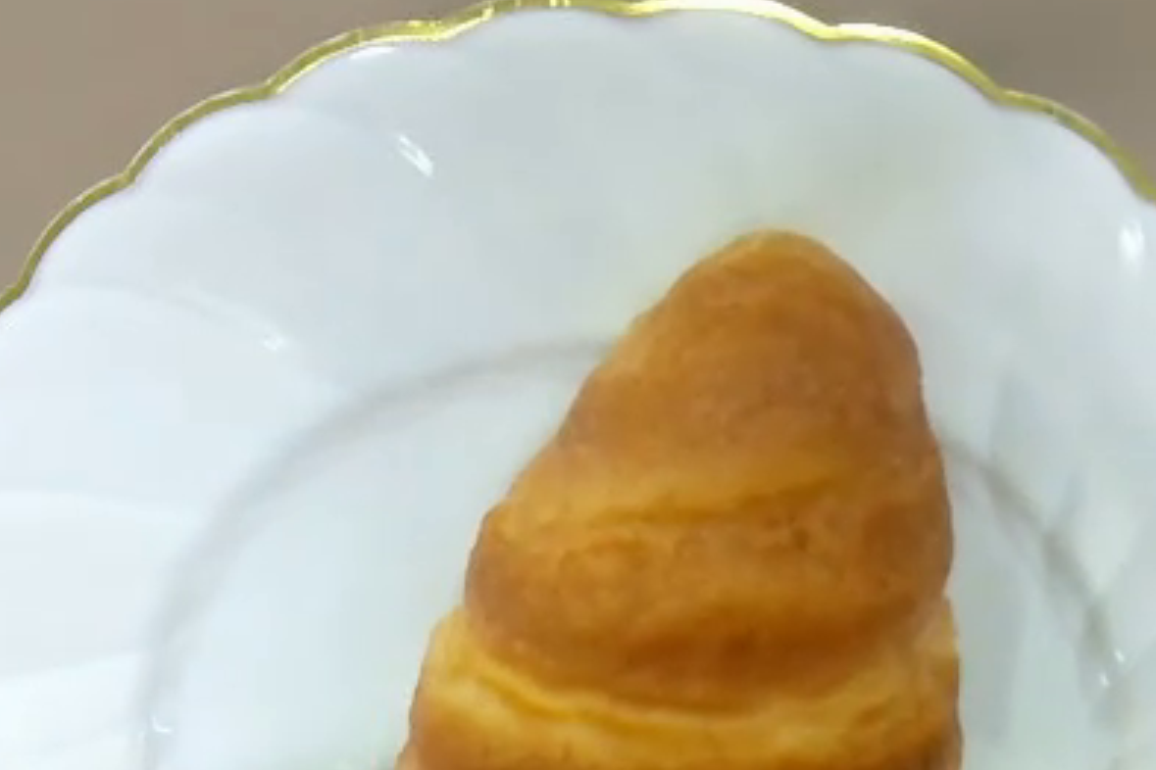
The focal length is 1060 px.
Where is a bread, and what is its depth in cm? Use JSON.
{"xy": [698, 665], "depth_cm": 9.8}
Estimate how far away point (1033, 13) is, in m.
0.107
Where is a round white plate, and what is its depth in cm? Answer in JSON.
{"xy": [169, 486], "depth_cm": 12.3}
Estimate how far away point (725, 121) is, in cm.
10.2
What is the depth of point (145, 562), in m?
0.128
